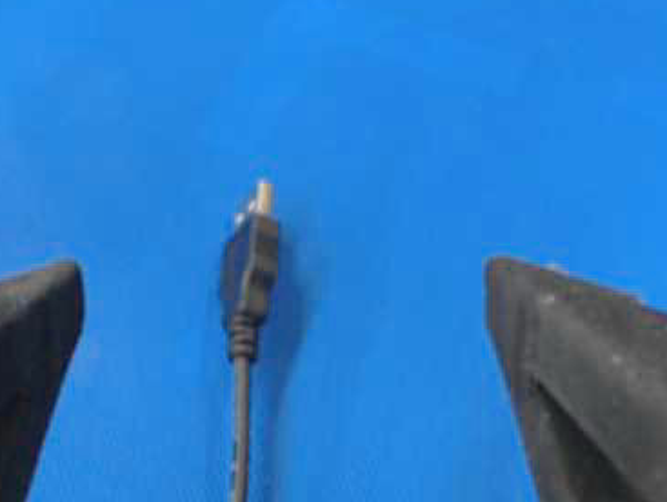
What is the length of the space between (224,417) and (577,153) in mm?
124

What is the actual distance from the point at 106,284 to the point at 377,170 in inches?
3.05

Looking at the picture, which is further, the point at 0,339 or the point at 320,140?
the point at 320,140

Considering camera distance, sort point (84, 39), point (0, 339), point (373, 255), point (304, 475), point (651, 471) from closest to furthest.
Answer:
point (651, 471) < point (0, 339) < point (304, 475) < point (373, 255) < point (84, 39)

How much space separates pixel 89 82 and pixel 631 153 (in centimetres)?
14.8

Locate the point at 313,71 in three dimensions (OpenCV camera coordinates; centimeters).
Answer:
(-0.6, -5.0, 33.0)

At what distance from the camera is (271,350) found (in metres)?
0.270

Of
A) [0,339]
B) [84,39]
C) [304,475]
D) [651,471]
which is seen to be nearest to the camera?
[651,471]

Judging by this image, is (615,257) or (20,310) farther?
(615,257)

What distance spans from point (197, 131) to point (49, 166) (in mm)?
40

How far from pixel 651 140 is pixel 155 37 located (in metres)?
0.141

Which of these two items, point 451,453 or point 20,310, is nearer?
point 20,310

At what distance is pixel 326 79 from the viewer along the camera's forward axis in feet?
1.077

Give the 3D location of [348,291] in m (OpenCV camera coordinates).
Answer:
(0.003, 0.010, 0.283)

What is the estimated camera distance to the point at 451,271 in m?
0.289

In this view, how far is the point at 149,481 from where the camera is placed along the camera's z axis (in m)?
0.247

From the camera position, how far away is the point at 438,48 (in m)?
0.340

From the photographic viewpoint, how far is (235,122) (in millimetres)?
315

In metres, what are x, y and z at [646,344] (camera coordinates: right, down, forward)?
(0.028, 0.008, 0.107)

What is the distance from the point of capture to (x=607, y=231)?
301 mm

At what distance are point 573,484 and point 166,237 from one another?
0.582ft

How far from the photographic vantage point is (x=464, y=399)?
10.51 inches

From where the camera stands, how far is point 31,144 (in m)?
0.305
